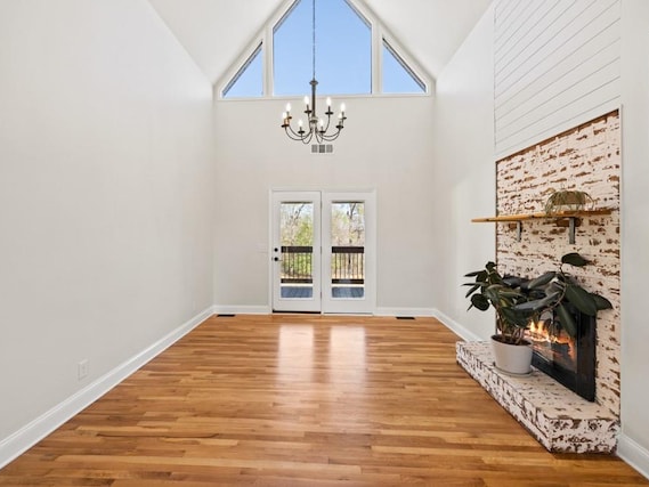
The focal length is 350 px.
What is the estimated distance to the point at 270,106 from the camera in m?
5.85

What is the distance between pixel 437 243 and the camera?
5703 millimetres

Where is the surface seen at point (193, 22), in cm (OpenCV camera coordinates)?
(-164, -276, 428)

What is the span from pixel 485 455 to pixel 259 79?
19.5 feet

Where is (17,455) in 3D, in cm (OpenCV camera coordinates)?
(-185, 128, 202)

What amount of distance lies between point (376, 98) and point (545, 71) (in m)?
3.25

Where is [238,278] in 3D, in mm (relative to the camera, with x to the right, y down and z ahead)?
(-1469, 605, 5904)

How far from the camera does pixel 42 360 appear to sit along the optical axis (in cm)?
225

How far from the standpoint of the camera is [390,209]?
19.2 feet

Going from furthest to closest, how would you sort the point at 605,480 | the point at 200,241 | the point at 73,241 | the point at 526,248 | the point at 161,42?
1. the point at 200,241
2. the point at 161,42
3. the point at 526,248
4. the point at 73,241
5. the point at 605,480

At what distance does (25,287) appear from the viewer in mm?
2121

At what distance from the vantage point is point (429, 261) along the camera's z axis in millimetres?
5864

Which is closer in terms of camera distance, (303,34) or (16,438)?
(16,438)

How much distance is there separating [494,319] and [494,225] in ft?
3.32

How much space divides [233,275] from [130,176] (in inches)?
114

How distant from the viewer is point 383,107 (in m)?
5.84

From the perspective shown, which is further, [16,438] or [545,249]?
[545,249]

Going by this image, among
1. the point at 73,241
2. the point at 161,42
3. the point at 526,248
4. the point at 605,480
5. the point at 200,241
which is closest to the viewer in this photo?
the point at 605,480

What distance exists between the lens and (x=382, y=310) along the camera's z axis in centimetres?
587

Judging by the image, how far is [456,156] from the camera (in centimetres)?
489

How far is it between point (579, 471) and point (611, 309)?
964mm

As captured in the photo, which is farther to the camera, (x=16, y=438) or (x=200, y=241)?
(x=200, y=241)

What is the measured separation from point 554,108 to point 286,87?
4.27m
